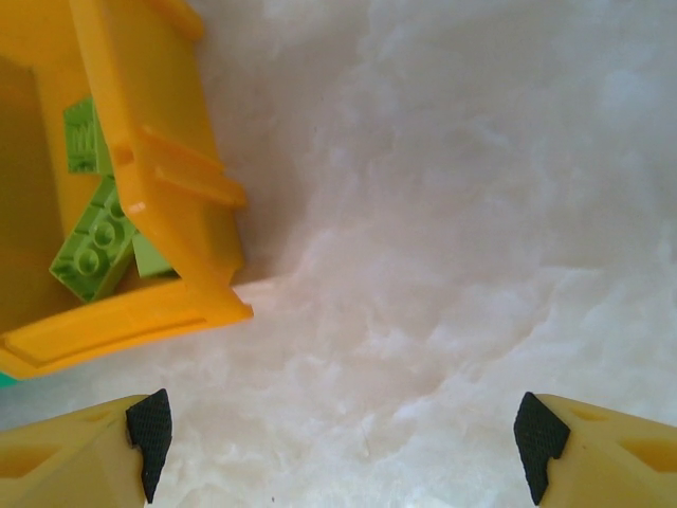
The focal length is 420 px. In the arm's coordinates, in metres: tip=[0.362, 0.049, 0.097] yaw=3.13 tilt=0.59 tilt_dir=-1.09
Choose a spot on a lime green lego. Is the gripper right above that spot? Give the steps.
Lime green lego: at (86, 143)
Spot straight below the gripper: (402, 354)
Offset right in the picture: about -0.138 m
Offset up in the picture: about 0.095 m
Picture right, in the arm's axes = (cos(yaw), sin(yaw)) = (cos(3.13), sin(3.13)) = (-1.000, 0.012)
Picture up, in the arm's axes = (-sin(yaw), cos(yaw)) = (-0.012, -1.000)
Move = offset right * picture right + offset up * picture up = -0.138 * (-1.000, 0.012) + 0.095 * (-0.012, -1.000) = (0.137, -0.097) m
Goal = tip + move = (0.362, 0.049) + (0.137, -0.097) = (0.499, -0.048) m
Distance to move = sqrt(0.137^2 + (-0.097)^2) = 0.168 m
Lined up (within 0.02 m)? 0.168 >= 0.02, so no
